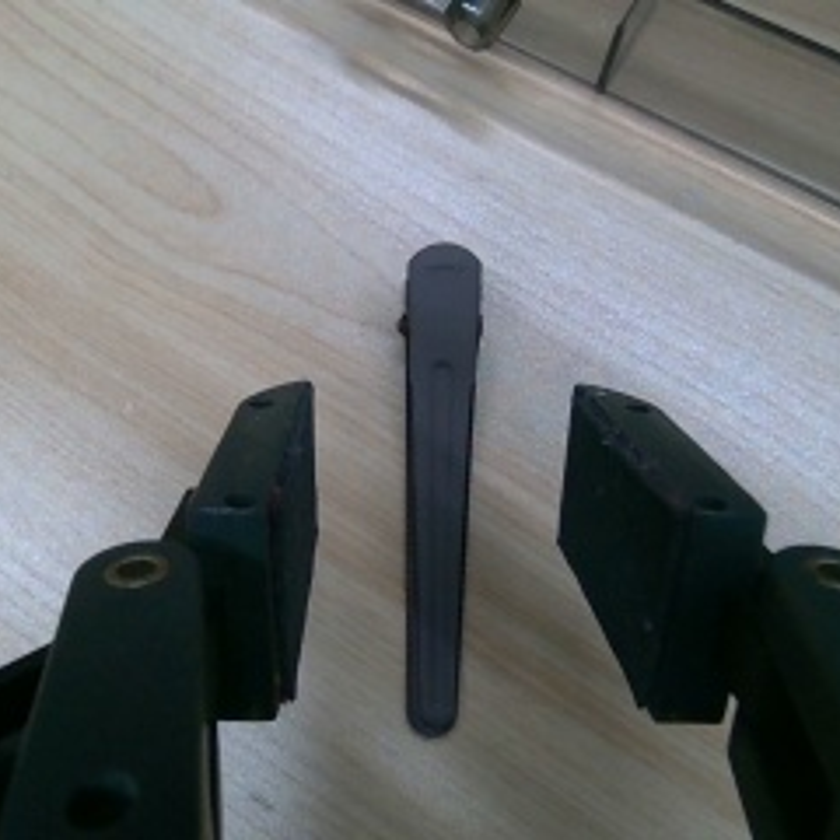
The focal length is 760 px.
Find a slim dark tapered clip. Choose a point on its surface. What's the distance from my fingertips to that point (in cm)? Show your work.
Where the fingertips would meet: pixel (440, 463), depth ≈ 11.2 cm
Slim dark tapered clip: pixel (439, 323), depth ≈ 12.7 cm
Forward = object depth - fingertip depth = 12.7 - 11.2 = 1.5 cm
Right of the fingertips ≈ 0.1 cm
Down from the fingertips ≈ -2.2 cm
Distance = √(forward² + right² + down²) = √(1.5² + 0.1² + (-2.2)²) = 2.7 cm
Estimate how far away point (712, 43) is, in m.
0.12
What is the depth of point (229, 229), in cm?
14.3
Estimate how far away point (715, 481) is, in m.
0.08
